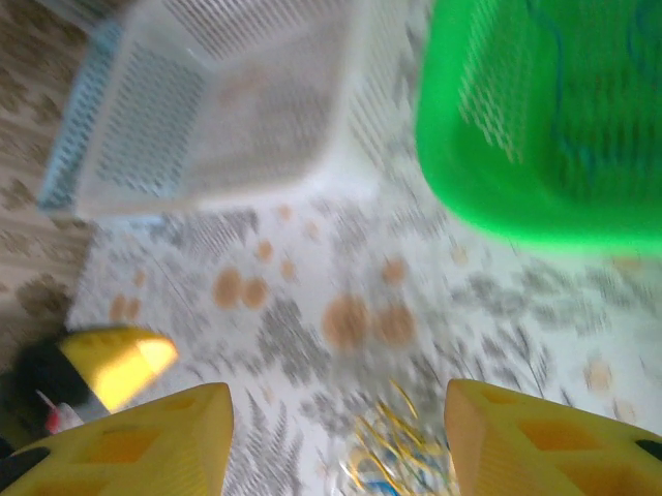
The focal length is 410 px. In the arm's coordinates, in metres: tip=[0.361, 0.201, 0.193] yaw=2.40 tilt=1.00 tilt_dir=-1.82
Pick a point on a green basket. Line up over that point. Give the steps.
Green basket: at (539, 129)
Where the gripper would land: (522, 404)
Error right in the image ≈ 0.043 m
Error up in the image ≈ 0.152 m
Image right, in the arm's axes = (cos(yaw), sin(yaw)) = (cos(2.40), sin(2.40)) = (-0.737, 0.675)
Image up, in the arm's axes = (-sin(yaw), cos(yaw)) = (-0.675, -0.737)
Move = error right × image right + error up × image up = 0.043 × (-0.737, 0.675) + 0.152 × (-0.675, -0.737) = (-0.134, -0.083) m
New position = tip + move = (0.361, 0.201) + (-0.134, -0.083) = (0.227, 0.118) m
Distance to move = √((-0.134)² + (-0.083)²) = 0.158 m
Lined up before the move (within 0.02 m)? 0.158 ≥ 0.02, so no
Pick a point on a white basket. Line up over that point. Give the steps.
White basket: at (240, 102)
Where the gripper would land: (522, 404)
Error right in the image ≈ -0.235 m
Error up in the image ≈ 0.325 m
Image right, in the arm's axes = (cos(yaw), sin(yaw)) = (cos(2.40), sin(2.40)) = (-0.737, 0.675)
Image up, in the arm's axes = (-sin(yaw), cos(yaw)) = (-0.675, -0.737)
Move = error right × image right + error up × image up = -0.235 × (-0.737, 0.675) + 0.325 × (-0.675, -0.737) = (-0.046, -0.398) m
New position = tip + move = (0.361, 0.201) + (-0.046, -0.398) = (0.315, -0.197) m
Distance to move = √((-0.046)² + (-0.398)²) = 0.401 m
Lined up before the move (within 0.02 m)? 0.401 ≥ 0.02, so no
